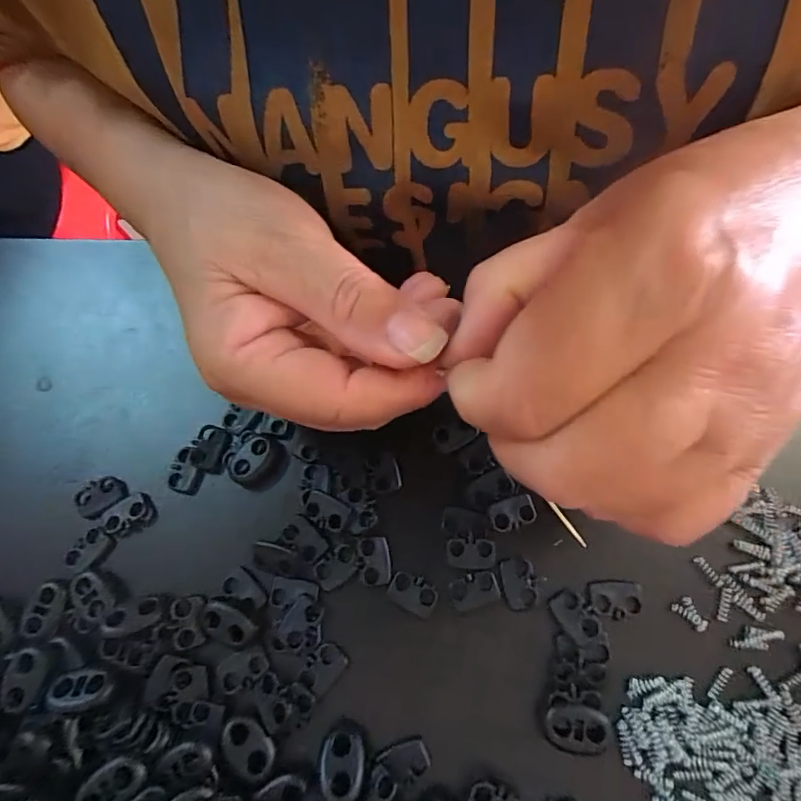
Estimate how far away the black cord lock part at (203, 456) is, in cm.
19.9
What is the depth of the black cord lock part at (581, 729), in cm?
15.7
